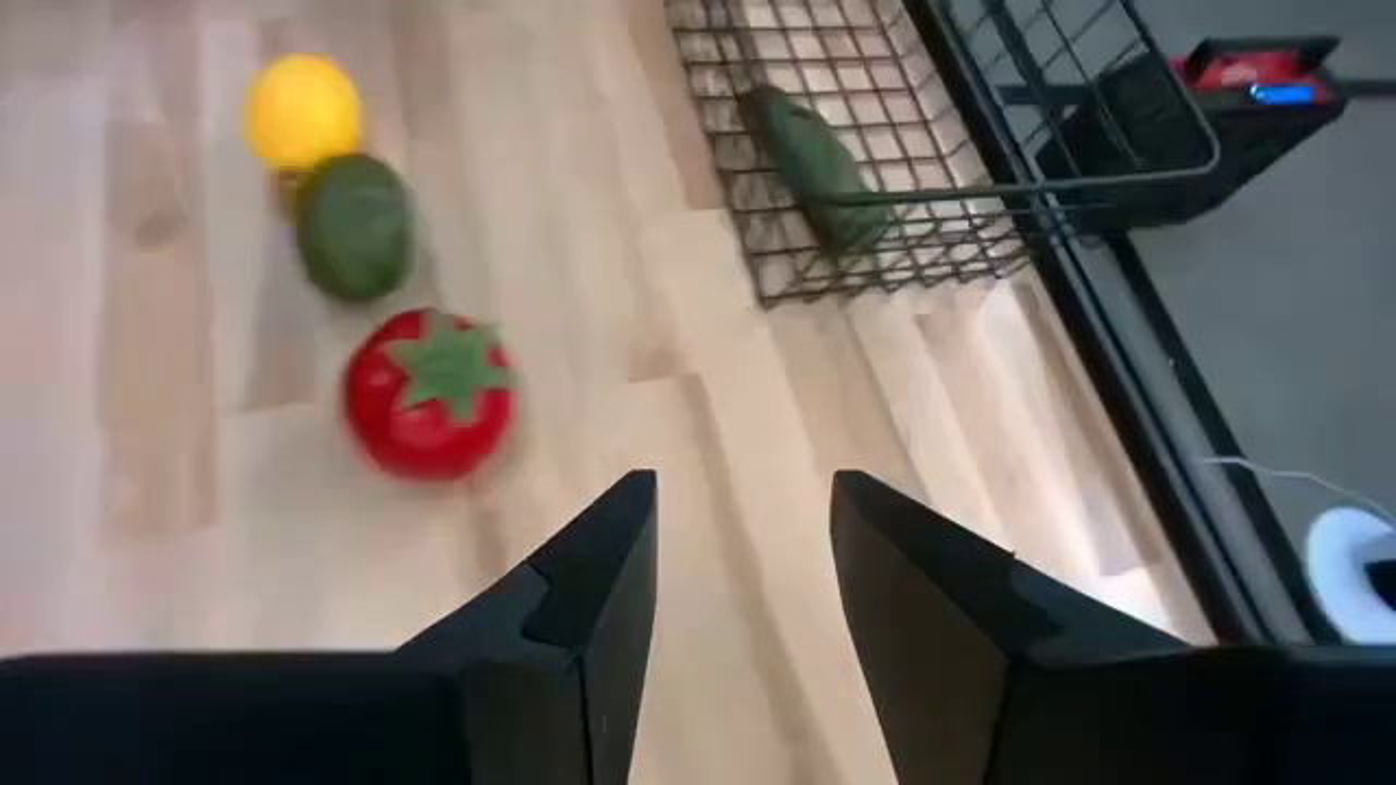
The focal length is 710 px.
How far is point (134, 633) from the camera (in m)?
0.27
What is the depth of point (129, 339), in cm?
31.0
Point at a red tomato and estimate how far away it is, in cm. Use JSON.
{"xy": [428, 395], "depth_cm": 26.1}
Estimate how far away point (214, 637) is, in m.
0.27
